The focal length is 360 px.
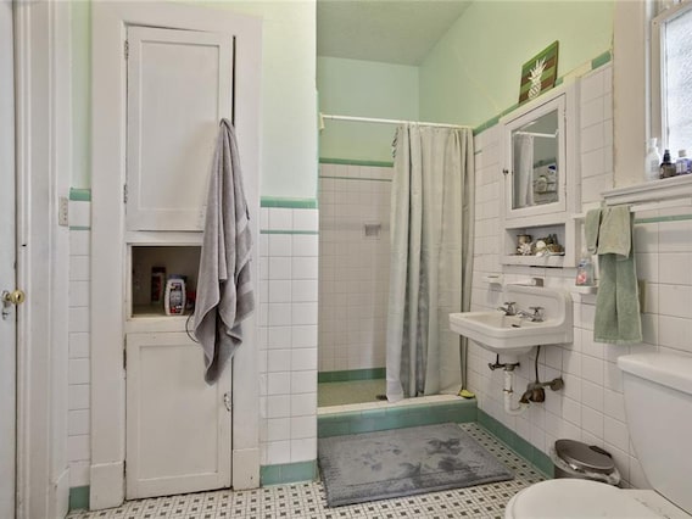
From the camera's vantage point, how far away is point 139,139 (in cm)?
154

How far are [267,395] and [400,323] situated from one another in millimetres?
952

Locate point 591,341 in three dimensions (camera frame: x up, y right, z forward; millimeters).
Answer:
(-341, 1021, 1503)

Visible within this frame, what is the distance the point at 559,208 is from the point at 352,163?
161 cm

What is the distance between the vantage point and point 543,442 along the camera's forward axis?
5.70 feet

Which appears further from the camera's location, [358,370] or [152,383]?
[358,370]

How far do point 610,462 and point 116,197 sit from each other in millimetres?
2215

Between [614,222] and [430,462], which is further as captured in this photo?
[430,462]

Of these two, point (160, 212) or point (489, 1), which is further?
point (489, 1)

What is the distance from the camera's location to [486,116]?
2.22m

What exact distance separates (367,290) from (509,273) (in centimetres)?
120

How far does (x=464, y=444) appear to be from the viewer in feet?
6.38

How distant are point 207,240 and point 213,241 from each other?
0.10ft

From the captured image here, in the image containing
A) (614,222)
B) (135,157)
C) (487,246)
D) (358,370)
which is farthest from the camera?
(358,370)

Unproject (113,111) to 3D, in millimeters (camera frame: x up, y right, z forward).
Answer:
(613, -959, 1523)

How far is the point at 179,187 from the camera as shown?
5.12 feet

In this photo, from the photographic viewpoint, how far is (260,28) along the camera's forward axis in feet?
5.32

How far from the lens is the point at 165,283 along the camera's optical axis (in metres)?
1.87

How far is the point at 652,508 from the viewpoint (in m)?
1.00

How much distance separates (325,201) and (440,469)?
193 centimetres

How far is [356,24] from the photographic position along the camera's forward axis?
102 inches

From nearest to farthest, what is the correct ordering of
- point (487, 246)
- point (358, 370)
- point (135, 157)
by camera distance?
point (135, 157), point (487, 246), point (358, 370)

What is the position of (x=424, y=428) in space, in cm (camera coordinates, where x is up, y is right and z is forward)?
(-98, 46, 212)
